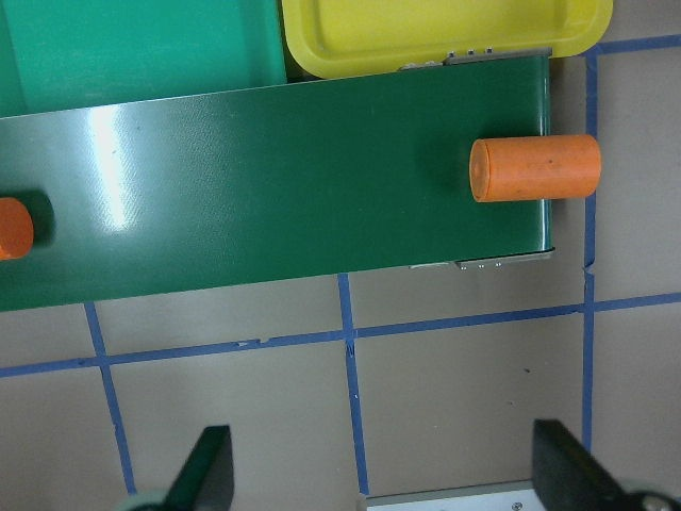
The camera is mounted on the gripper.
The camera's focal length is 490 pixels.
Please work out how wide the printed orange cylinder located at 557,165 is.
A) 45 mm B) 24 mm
A) 45 mm
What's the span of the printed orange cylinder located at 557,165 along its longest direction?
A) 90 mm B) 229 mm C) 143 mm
A) 90 mm
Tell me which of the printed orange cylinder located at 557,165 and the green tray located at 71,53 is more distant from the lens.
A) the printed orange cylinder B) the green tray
B) the green tray
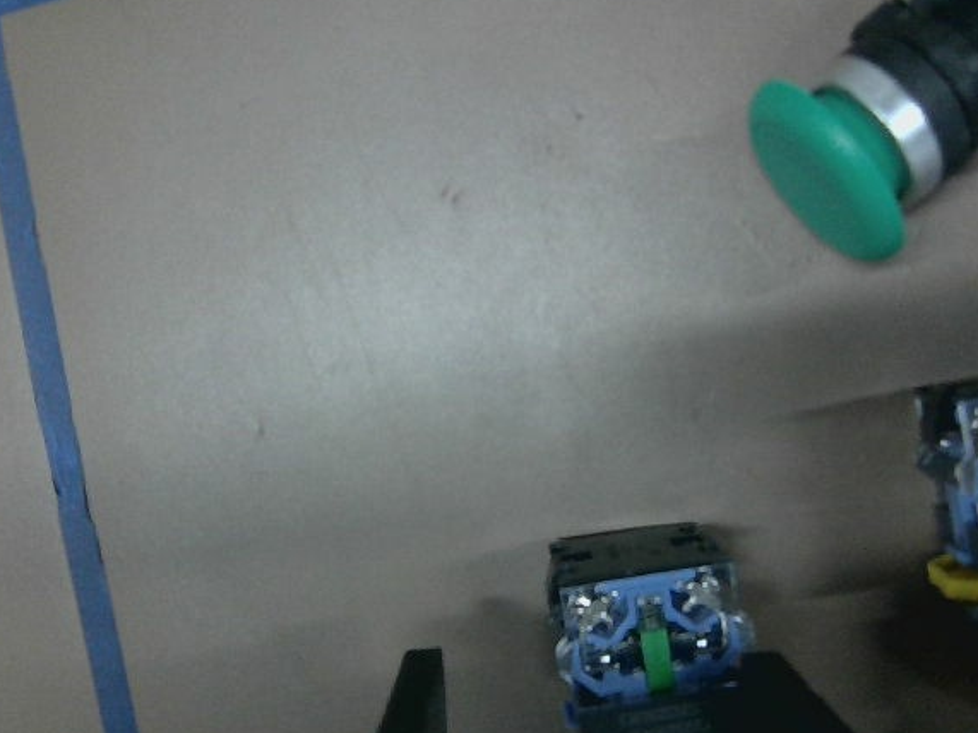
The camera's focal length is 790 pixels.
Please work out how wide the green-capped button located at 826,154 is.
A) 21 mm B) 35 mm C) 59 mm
B) 35 mm
